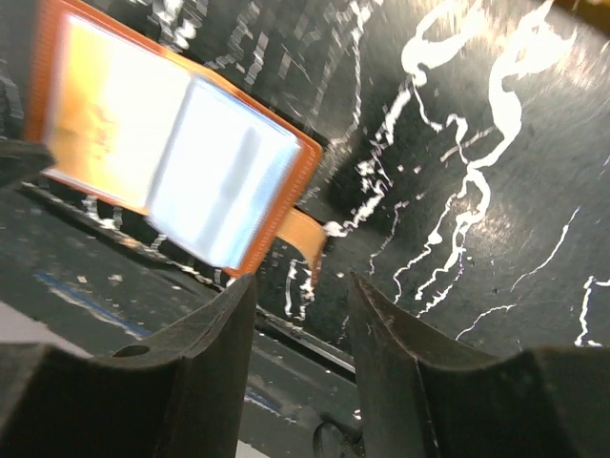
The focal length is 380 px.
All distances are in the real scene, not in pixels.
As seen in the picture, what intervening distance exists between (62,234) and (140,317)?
8.8 cm

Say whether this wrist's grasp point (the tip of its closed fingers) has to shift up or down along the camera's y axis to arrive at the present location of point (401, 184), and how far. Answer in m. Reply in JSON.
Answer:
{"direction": "up", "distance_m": 0.045}

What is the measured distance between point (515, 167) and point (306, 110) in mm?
108

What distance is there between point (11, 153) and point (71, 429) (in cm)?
16.8

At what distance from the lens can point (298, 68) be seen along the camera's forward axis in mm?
189

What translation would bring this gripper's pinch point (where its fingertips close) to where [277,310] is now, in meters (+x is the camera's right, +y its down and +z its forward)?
(-0.017, 0.033, 0.105)

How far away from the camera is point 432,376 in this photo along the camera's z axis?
0.05 meters

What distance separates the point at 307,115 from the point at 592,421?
7.34 inches

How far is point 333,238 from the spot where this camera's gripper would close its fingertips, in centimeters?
7.6

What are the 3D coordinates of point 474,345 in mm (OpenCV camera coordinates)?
(102, 68, 224)

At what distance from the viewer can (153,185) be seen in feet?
0.74

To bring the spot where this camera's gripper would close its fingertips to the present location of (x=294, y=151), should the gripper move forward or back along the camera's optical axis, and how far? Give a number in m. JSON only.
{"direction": "forward", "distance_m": 0.047}

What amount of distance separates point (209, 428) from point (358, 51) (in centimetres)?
17.0

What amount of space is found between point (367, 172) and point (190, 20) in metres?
0.12

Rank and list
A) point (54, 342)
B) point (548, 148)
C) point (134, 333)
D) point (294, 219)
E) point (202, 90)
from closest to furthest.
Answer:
point (548, 148) < point (202, 90) < point (294, 219) < point (134, 333) < point (54, 342)

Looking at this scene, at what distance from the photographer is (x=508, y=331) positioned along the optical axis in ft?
0.70

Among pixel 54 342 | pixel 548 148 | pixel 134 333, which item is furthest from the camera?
pixel 54 342

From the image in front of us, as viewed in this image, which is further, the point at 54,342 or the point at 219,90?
the point at 54,342

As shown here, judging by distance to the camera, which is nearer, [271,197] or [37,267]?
[271,197]

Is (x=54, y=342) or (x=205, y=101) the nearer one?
(x=205, y=101)

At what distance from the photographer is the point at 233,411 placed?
0.10m

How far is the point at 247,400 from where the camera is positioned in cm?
29.8

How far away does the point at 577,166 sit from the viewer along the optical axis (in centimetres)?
17.3

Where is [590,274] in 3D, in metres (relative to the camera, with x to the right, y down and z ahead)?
(0.146, 0.021, 0.190)

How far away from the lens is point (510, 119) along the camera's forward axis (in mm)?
173

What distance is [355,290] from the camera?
0.13 meters

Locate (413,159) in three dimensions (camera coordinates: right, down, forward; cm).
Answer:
(5.5, -3.7, 19.2)
